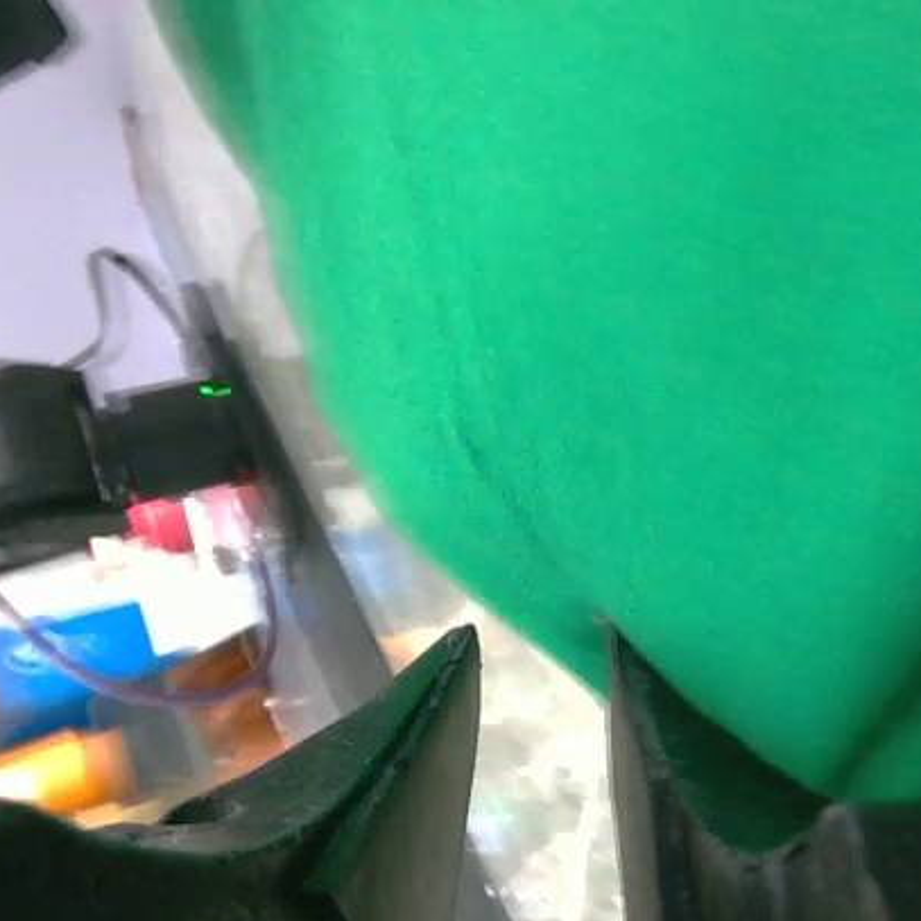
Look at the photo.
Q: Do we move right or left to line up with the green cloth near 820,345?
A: Horizontally, the green cloth near 820,345 is offset from the gripper to the right.
